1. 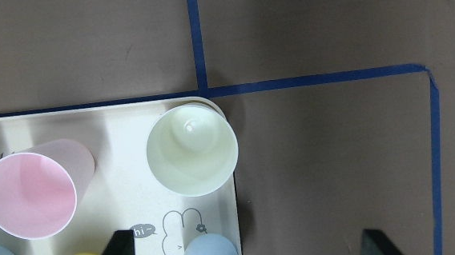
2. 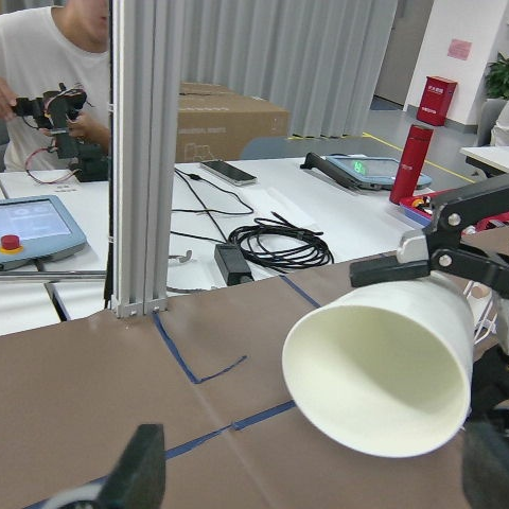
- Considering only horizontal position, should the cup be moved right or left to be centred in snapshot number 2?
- left
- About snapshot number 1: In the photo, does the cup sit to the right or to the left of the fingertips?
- left
